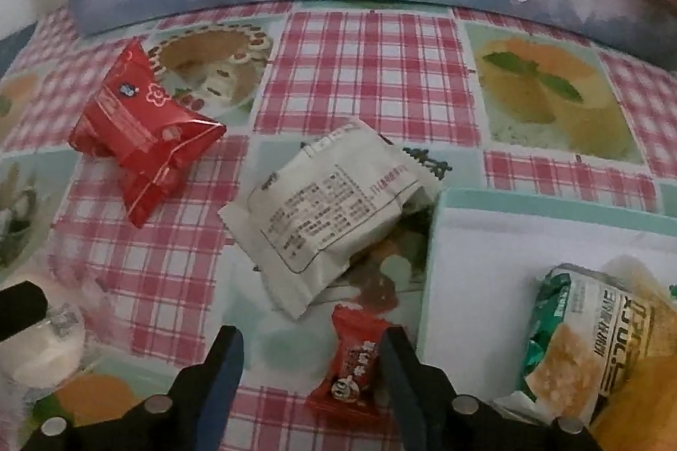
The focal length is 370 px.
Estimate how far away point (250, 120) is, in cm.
19.7
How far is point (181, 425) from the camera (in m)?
0.069
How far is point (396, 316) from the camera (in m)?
0.146
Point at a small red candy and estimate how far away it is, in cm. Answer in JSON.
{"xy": [351, 367], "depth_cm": 12.7}
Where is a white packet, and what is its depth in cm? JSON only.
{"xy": [333, 218], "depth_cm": 14.8}
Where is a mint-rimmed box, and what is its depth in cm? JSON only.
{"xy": [601, 224], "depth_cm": 12.9}
